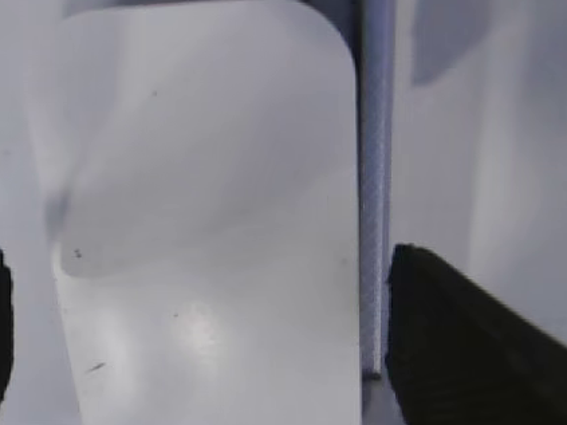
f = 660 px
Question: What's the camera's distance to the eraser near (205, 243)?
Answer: It's about 12.9 cm away.

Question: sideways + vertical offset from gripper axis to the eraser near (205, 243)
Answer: 0.2 cm to the right and 0.3 cm up in the gripper's own frame.

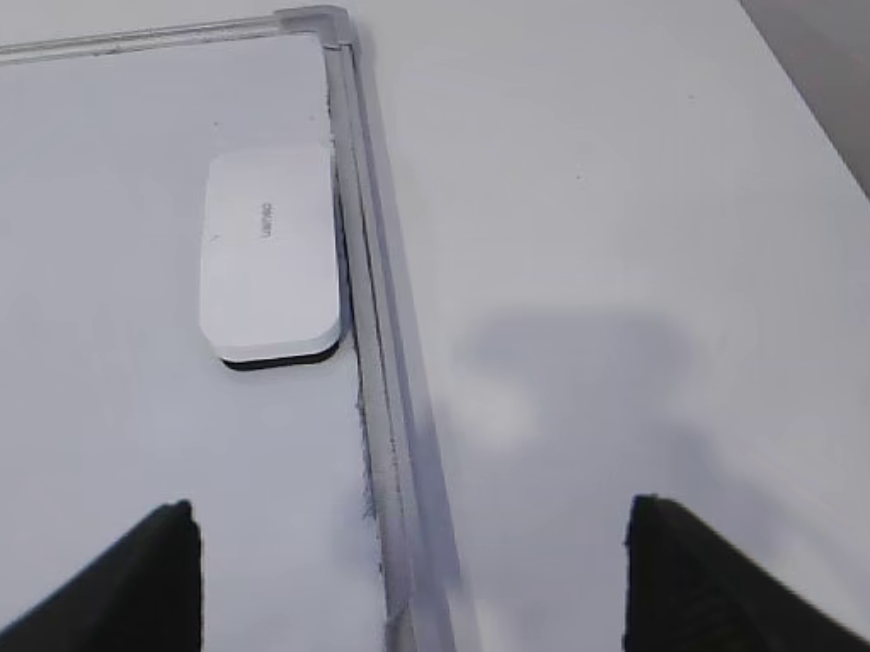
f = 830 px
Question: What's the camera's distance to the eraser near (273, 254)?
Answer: It's about 37.5 cm away.

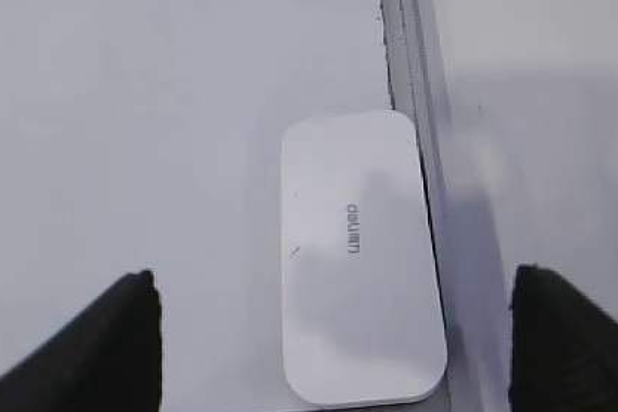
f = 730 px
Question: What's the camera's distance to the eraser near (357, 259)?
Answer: It's about 28.8 cm away.

